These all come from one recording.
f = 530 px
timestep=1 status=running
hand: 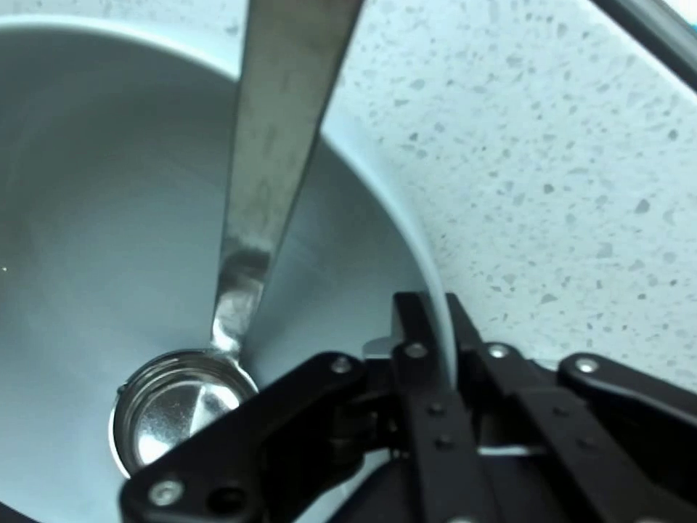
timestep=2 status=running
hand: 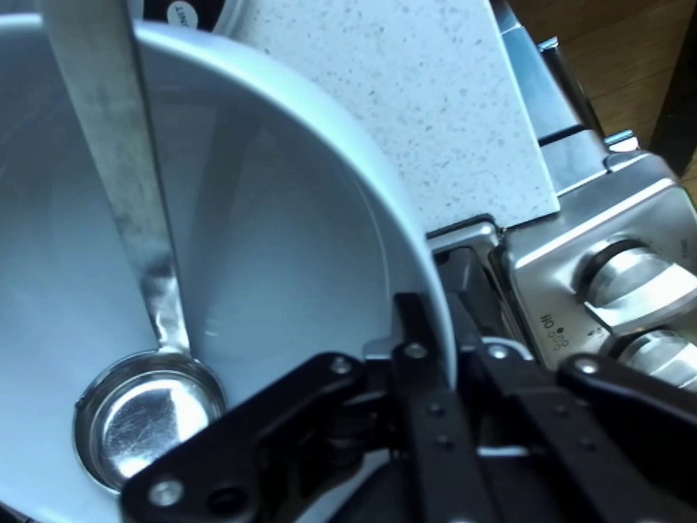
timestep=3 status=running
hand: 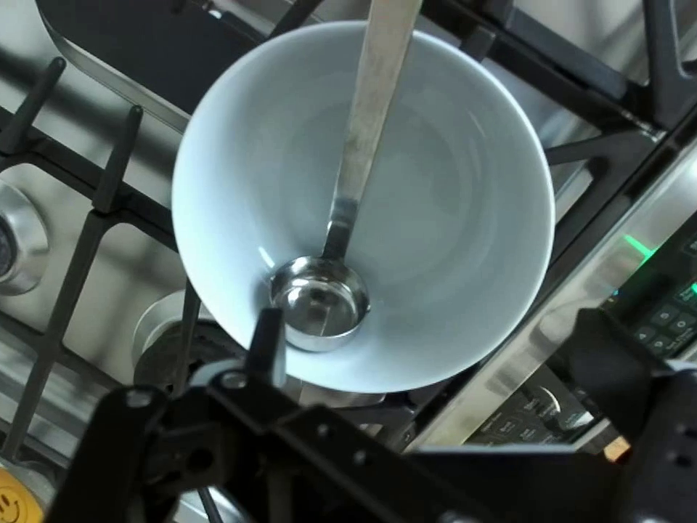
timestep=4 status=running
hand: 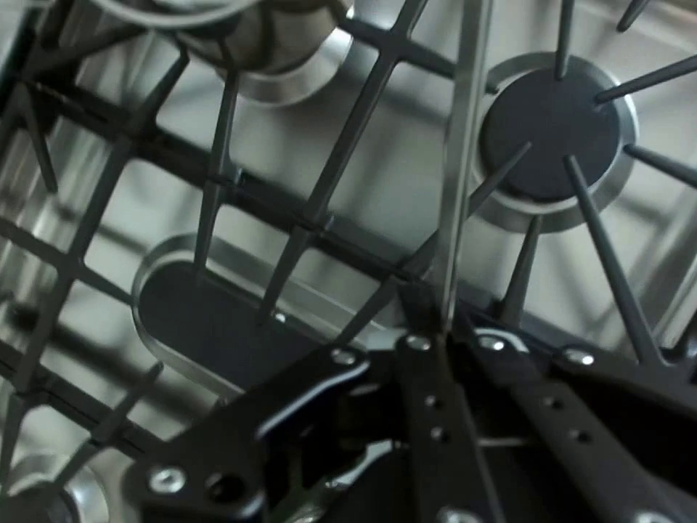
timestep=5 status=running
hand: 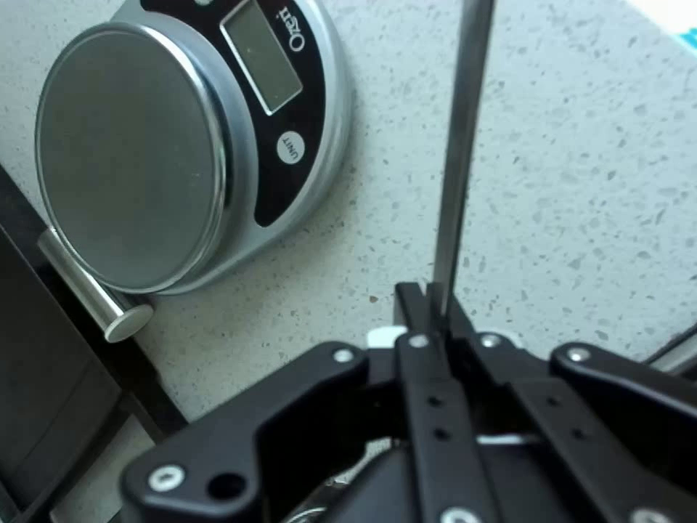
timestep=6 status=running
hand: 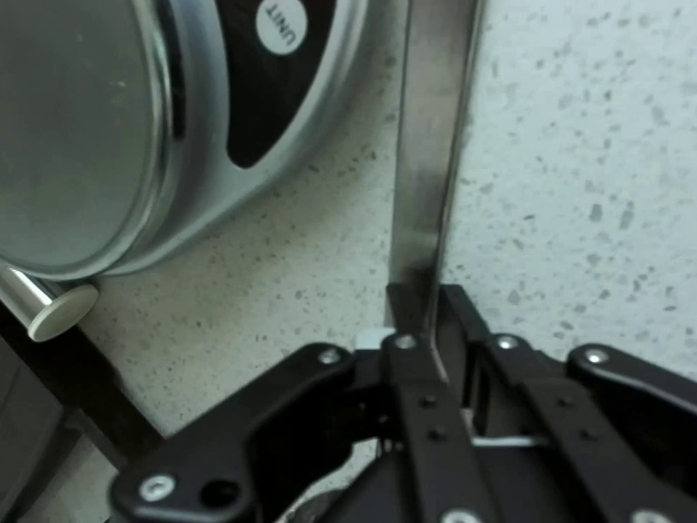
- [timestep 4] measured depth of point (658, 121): 37.2 cm.
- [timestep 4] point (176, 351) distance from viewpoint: 43.2 cm.
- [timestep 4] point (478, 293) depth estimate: 38.7 cm.
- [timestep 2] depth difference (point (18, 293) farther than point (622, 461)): 11.4 cm.
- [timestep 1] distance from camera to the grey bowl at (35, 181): 17.5 cm.
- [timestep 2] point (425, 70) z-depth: 27.6 cm.
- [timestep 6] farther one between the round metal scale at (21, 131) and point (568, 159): The round metal scale at (21, 131).
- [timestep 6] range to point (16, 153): 17.3 cm.
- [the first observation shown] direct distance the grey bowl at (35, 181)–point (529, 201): 16.3 cm.
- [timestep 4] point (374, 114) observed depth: 40.3 cm.
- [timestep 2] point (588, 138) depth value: 35.8 cm.
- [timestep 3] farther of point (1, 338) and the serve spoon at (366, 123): Point (1, 338).
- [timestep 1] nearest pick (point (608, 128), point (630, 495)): Point (630, 495).
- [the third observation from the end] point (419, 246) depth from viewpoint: 39.3 cm.
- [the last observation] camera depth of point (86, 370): 24.3 cm.
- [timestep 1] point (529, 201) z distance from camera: 17.3 cm.
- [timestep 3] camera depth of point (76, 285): 38.4 cm.
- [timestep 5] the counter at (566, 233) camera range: 22.8 cm.
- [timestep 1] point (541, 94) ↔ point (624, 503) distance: 11.7 cm.
